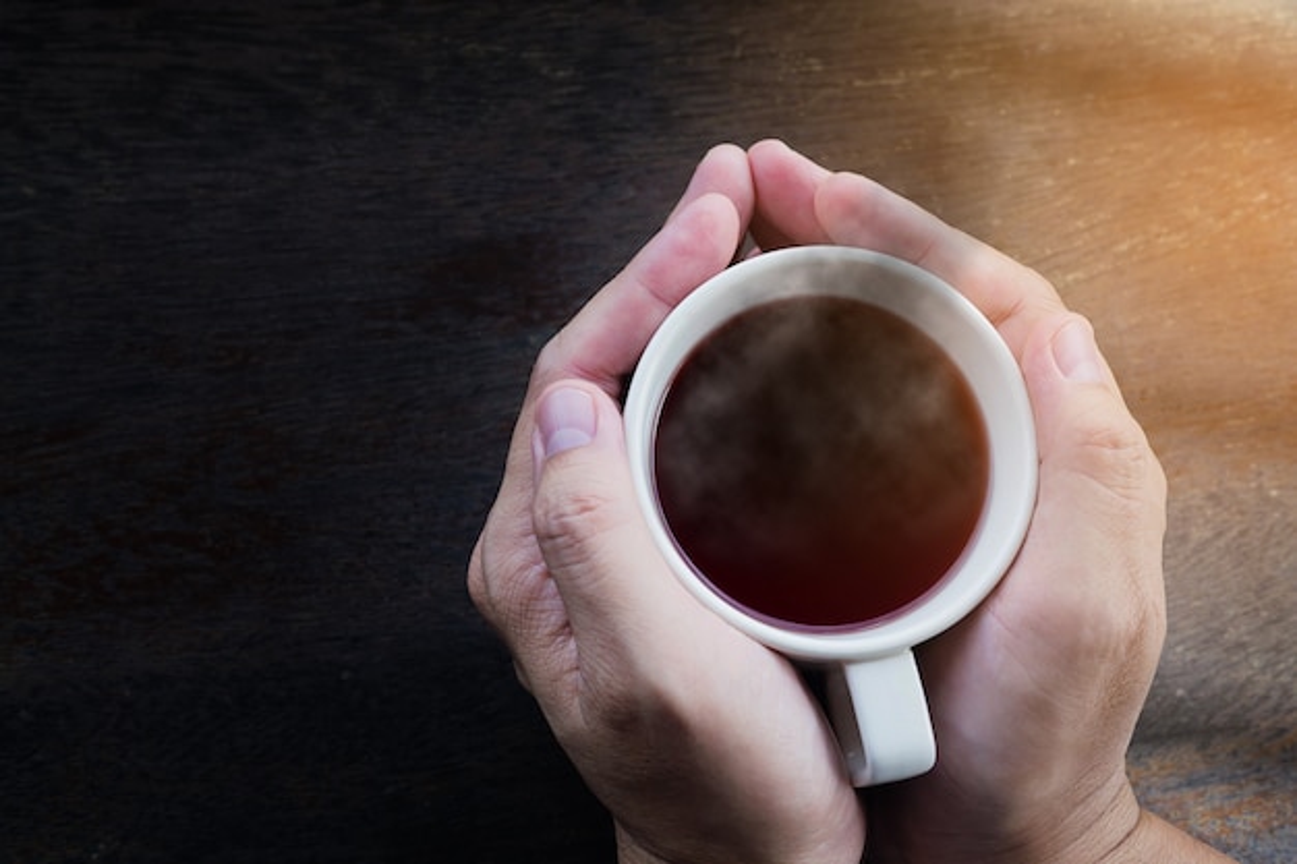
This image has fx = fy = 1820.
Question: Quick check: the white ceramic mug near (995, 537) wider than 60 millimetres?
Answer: yes

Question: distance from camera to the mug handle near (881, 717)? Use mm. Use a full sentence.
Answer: The mug handle near (881, 717) lies at roughly 389 millimetres from the camera.

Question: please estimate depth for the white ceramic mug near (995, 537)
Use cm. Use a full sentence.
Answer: In this image, the depth of the white ceramic mug near (995, 537) is roughly 41.5 centimetres.

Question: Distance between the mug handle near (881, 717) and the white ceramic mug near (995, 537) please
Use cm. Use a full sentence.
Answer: The straight-line distance between the mug handle near (881, 717) and the white ceramic mug near (995, 537) is 5.4 centimetres.

